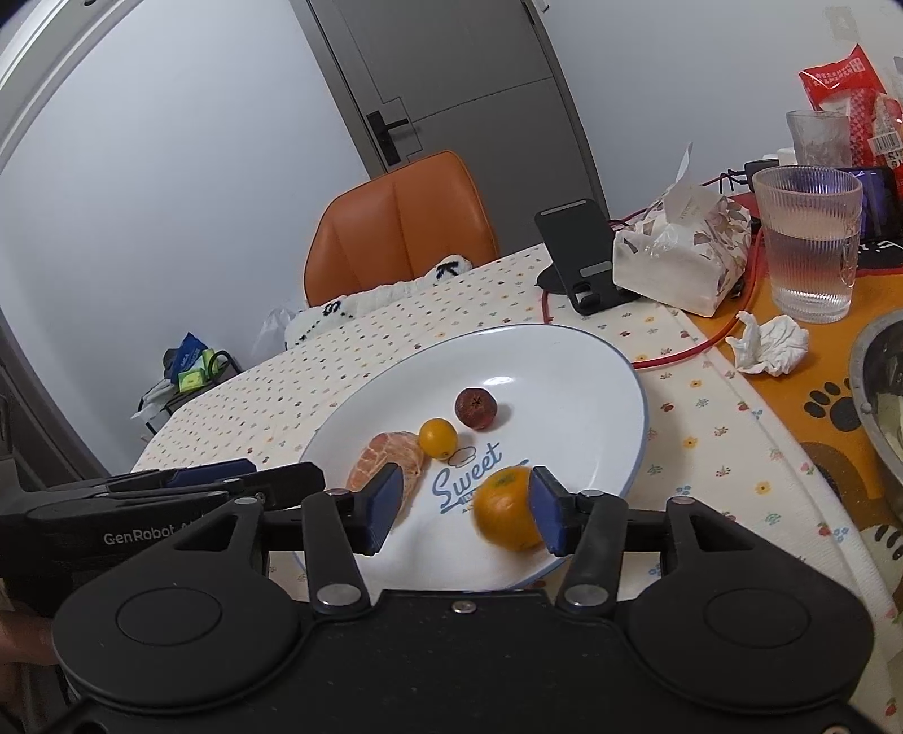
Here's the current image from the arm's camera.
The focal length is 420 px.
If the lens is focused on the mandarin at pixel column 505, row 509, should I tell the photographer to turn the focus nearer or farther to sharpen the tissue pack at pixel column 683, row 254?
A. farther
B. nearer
A. farther
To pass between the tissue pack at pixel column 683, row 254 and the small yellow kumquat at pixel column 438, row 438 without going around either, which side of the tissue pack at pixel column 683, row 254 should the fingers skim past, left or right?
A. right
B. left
B. left
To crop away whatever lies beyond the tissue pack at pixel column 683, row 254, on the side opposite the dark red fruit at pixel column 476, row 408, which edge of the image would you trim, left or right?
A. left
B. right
B. right
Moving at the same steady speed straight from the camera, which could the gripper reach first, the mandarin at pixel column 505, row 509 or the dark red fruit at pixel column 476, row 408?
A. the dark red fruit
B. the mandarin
B. the mandarin
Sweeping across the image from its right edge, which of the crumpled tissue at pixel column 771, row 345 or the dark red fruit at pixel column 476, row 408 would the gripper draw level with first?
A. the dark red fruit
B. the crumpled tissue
B. the crumpled tissue
